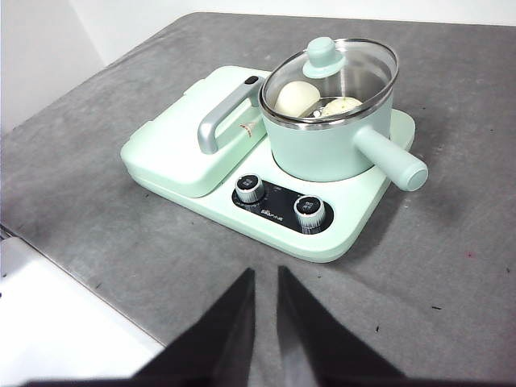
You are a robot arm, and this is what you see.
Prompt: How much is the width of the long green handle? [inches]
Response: Approx. 1 inch.

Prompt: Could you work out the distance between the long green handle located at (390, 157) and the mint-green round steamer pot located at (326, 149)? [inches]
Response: Approx. 3 inches.

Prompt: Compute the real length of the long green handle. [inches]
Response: Approx. 3 inches.

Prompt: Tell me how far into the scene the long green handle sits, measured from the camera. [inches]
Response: Approx. 14 inches.

